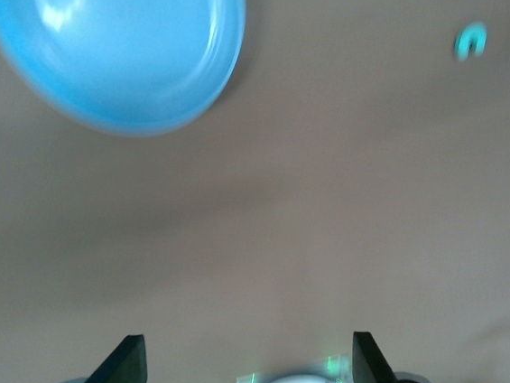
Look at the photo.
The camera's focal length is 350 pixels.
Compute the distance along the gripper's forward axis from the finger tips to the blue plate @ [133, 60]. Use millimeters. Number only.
161

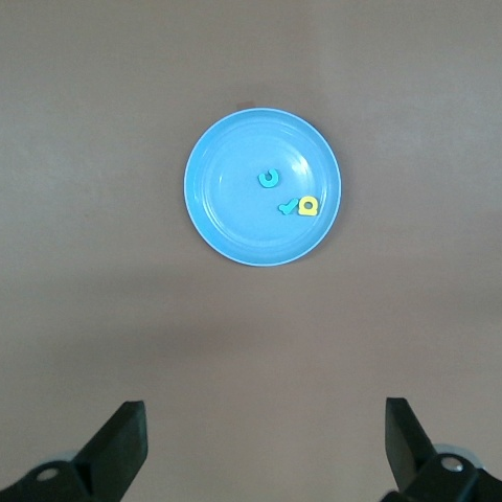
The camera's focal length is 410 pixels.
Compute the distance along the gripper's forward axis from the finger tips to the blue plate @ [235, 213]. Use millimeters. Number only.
379

